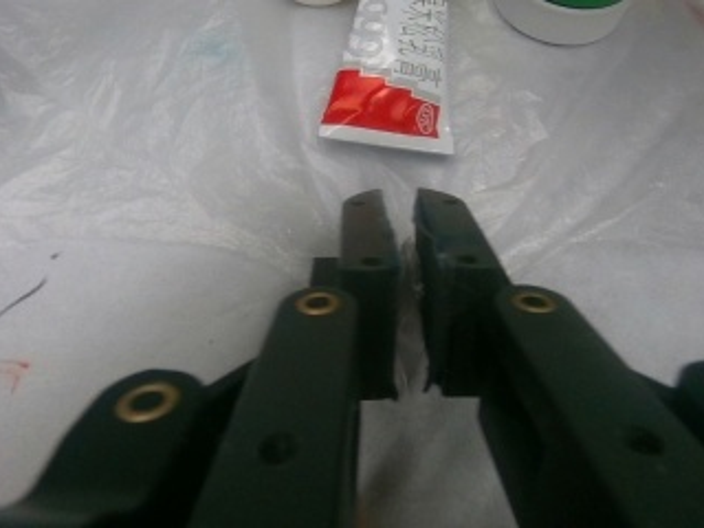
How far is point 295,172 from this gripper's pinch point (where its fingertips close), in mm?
32

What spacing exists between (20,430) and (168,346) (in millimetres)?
30

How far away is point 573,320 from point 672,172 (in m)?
0.087

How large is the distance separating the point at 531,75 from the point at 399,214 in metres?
0.063

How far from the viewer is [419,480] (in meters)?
0.090

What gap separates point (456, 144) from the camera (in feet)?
0.403

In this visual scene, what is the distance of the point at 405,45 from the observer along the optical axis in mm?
126

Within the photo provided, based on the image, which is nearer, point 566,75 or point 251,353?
point 251,353

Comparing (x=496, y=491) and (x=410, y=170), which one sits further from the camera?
(x=410, y=170)

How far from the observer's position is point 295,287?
105 mm

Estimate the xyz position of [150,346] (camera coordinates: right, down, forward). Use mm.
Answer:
(-41, 17, 100)

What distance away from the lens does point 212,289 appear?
106mm

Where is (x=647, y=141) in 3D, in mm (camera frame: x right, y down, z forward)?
(80, -33, 125)

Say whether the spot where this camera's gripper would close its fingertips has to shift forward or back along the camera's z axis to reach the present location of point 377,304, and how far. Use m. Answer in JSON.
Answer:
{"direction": "back", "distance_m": 0.035}

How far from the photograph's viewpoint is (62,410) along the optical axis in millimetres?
95

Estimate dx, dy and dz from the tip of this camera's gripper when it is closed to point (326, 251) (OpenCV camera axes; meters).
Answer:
(-0.016, 0.002, 0.001)

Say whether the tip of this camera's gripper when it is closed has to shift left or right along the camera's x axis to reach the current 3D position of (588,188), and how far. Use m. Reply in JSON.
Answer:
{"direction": "right", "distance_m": 0.050}

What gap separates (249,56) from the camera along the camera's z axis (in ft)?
0.442

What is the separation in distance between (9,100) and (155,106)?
37 mm

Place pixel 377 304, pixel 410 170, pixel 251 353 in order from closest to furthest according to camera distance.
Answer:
pixel 377 304
pixel 251 353
pixel 410 170

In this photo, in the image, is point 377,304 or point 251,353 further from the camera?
point 251,353

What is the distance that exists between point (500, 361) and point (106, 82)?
4.88 inches

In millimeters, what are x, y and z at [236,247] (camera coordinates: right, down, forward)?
(-26, -4, 110)

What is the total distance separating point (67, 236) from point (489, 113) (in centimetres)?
10.9

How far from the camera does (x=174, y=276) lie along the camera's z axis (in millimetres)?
107

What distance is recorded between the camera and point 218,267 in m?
0.108

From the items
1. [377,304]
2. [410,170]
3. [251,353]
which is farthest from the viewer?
[410,170]
